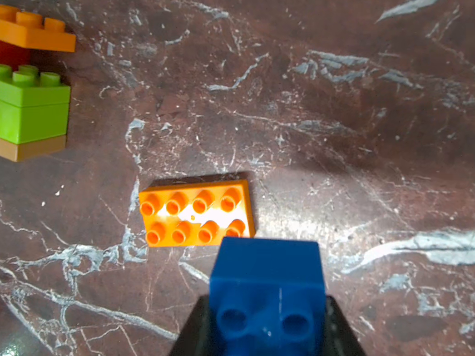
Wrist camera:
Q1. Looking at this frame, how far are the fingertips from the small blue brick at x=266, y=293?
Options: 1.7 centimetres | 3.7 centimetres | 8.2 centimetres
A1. 1.7 centimetres

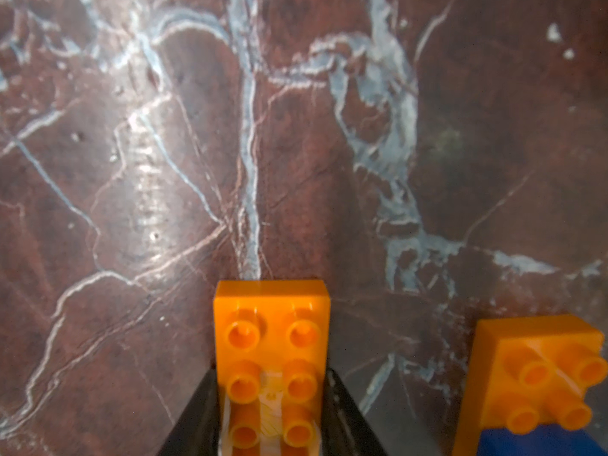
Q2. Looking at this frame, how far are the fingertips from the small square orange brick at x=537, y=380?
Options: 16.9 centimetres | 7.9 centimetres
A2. 7.9 centimetres

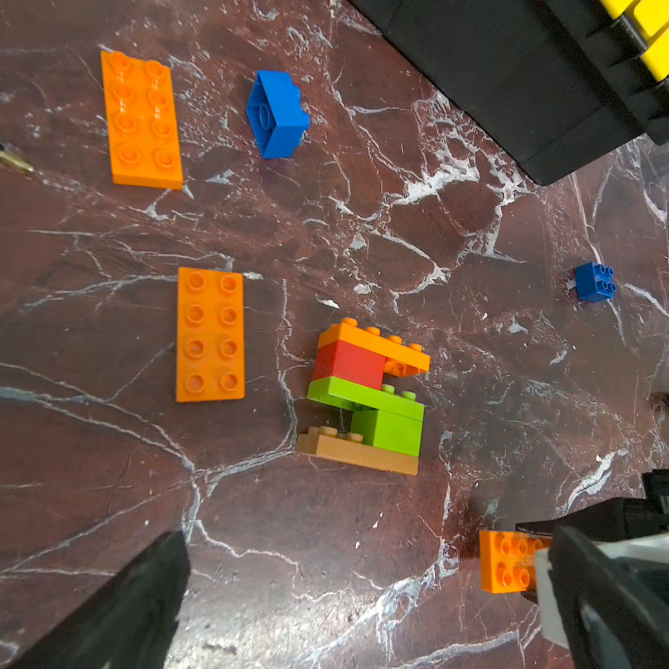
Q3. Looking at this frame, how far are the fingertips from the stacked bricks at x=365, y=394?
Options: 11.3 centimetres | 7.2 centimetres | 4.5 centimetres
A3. 11.3 centimetres

